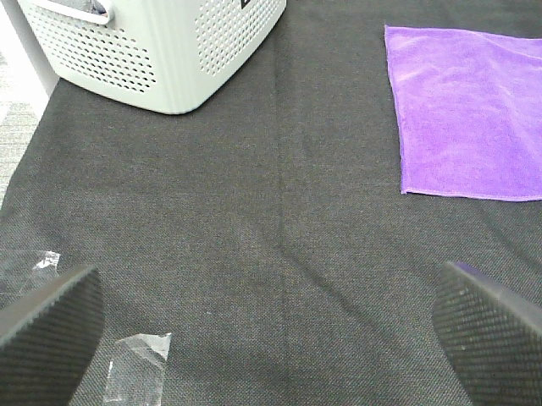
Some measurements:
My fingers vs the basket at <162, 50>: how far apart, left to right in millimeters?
left: 105 mm

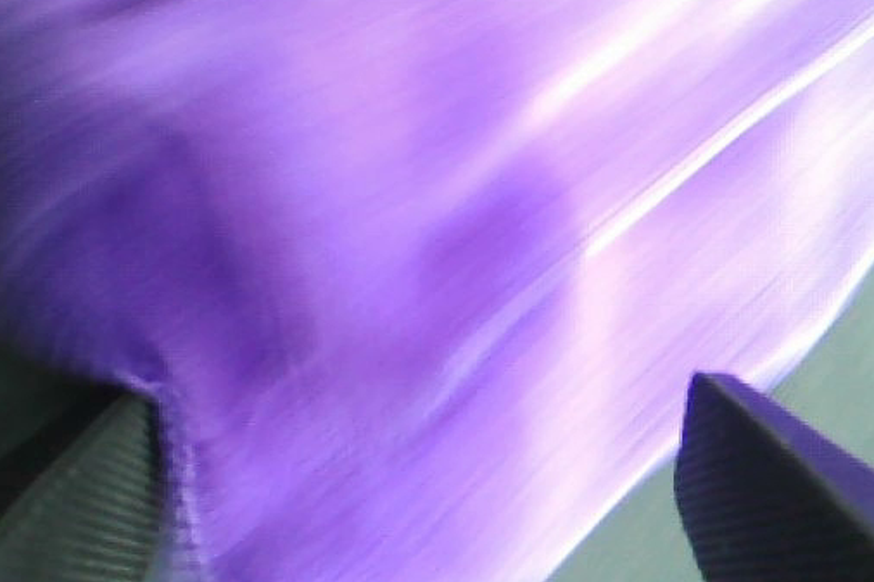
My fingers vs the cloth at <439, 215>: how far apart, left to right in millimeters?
right: 4 mm

